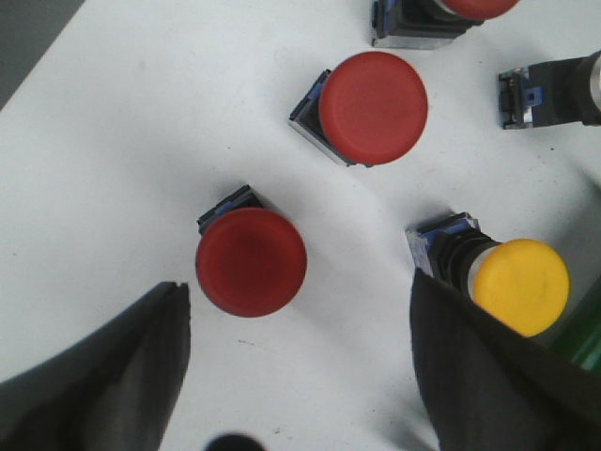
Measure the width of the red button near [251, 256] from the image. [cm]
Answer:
I'd estimate 3.8 cm.
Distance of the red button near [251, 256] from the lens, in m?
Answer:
Around 0.157 m.
